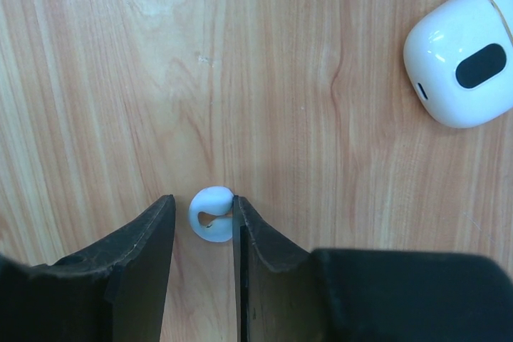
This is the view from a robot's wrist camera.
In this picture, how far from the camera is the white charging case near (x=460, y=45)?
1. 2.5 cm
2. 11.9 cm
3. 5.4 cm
2
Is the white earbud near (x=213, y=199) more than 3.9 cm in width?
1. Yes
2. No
2
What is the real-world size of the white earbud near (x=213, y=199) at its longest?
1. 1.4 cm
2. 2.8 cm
2
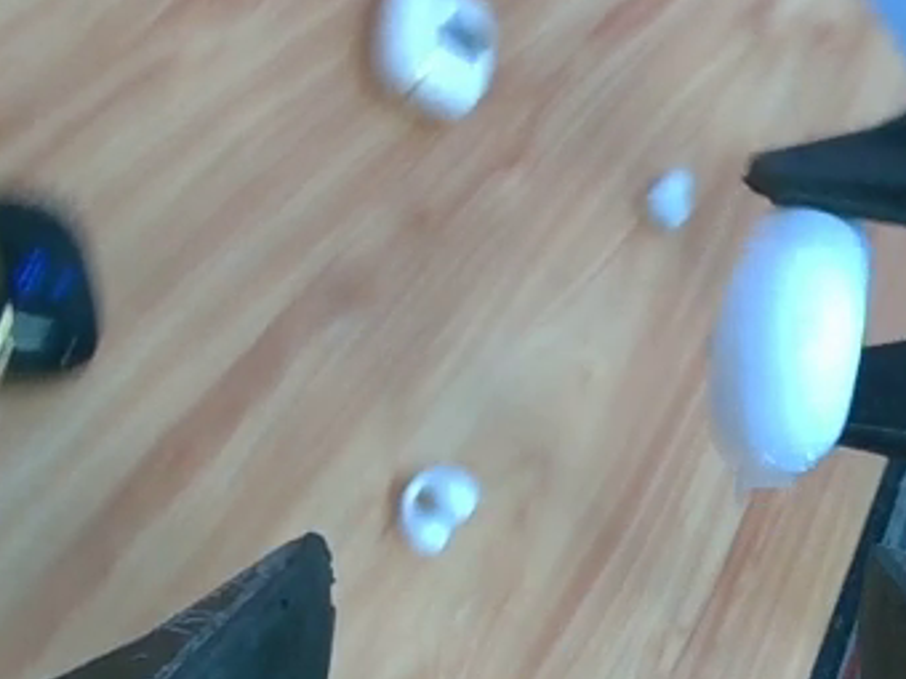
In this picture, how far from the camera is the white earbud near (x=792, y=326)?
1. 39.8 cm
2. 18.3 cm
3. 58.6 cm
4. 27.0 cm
2
